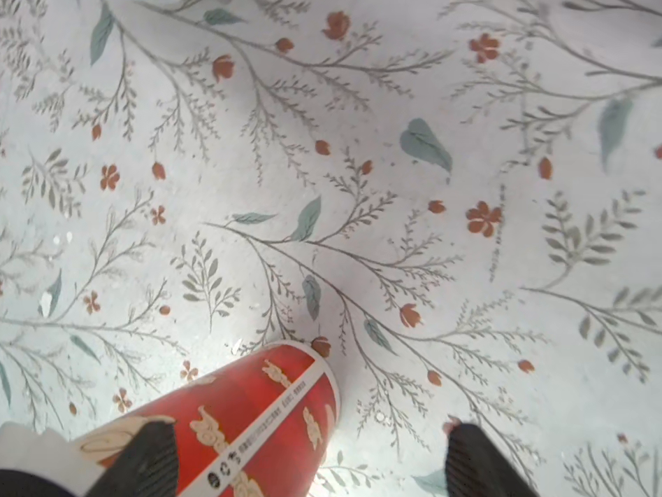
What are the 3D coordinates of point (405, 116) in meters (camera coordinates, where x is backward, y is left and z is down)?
(-0.250, -0.040, -0.068)

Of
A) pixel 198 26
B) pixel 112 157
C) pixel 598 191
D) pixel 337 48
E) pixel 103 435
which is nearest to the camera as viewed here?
pixel 103 435

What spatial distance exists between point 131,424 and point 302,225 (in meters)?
0.140

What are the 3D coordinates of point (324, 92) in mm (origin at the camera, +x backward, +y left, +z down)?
(-261, 4, -84)

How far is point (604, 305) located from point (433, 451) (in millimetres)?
109

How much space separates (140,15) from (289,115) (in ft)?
0.418

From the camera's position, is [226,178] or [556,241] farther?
[226,178]

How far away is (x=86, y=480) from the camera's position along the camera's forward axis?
12.0cm

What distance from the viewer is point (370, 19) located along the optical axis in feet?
0.822

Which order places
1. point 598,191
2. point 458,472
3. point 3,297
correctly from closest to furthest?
point 458,472, point 598,191, point 3,297

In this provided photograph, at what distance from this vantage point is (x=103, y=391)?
32.1 centimetres

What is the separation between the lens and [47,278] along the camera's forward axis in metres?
0.328

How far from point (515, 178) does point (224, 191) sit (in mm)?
165

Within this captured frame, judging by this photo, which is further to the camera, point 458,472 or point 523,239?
point 523,239

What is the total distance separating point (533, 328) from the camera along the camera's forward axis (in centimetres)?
24.3

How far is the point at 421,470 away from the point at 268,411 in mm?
108

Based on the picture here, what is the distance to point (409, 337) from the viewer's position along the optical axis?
26.0 centimetres

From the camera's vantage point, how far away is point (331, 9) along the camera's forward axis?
0.256 m

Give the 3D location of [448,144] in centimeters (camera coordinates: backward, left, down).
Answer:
(-24.5, -6.1, -5.2)

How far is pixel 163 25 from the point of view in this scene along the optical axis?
11.32 inches

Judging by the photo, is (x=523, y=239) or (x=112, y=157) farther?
(x=112, y=157)

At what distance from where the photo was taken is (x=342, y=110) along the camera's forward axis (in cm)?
25.9

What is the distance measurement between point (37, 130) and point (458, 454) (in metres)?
0.346
